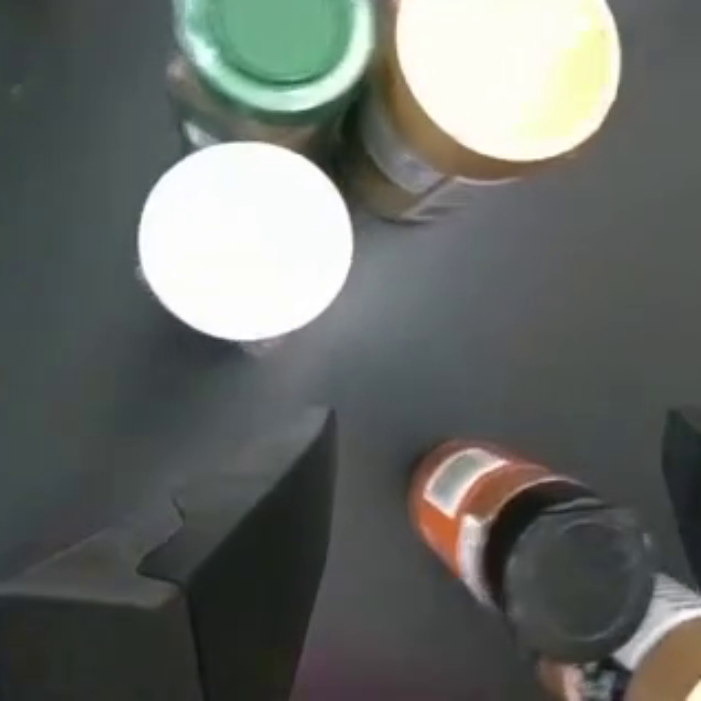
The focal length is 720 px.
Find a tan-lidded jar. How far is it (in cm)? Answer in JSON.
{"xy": [492, 84], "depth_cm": 17.6}
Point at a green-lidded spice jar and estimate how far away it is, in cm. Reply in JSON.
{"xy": [272, 5], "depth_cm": 16.2}
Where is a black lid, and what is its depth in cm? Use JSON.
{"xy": [580, 567], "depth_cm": 18.4}
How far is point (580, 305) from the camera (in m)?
0.303
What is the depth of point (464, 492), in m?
0.226
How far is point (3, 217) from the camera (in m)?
0.242
